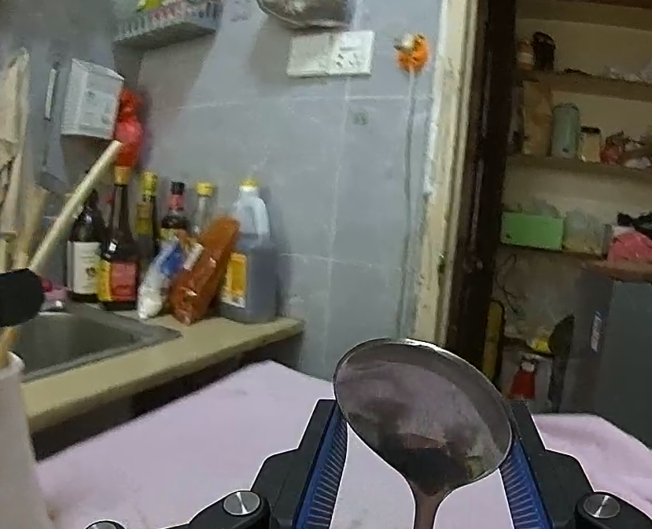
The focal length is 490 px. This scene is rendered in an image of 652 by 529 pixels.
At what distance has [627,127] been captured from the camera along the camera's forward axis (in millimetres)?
1751

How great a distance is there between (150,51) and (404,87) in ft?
2.245

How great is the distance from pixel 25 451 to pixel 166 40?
3.412 ft

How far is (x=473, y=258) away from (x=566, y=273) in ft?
1.968

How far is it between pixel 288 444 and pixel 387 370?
34.8 cm

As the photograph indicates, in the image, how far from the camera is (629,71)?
1701mm

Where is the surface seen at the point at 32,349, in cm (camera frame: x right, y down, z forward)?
(-56.8, 14.9, 79.1)

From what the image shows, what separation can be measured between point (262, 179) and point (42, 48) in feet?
1.919

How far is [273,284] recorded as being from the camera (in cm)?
88.7

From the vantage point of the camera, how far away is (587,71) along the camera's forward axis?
1796 mm

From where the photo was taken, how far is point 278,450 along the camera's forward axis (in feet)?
1.323

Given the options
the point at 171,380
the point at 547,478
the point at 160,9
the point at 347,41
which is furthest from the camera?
the point at 160,9

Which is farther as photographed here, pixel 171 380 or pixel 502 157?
pixel 502 157

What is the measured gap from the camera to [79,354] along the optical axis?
0.815m

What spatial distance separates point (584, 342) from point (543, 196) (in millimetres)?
909

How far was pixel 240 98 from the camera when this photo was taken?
0.956 metres

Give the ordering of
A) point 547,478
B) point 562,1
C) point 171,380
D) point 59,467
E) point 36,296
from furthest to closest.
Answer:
point 562,1 → point 171,380 → point 59,467 → point 36,296 → point 547,478

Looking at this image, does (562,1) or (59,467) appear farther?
(562,1)

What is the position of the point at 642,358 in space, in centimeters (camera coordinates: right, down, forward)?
(72.8, 21.9, 93.6)

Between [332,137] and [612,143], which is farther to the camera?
[612,143]

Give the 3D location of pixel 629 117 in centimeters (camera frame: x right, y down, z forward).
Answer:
(129.3, -67.1, 174.2)

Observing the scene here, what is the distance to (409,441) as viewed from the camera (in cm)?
9.5

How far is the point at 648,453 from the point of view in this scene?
0.327m
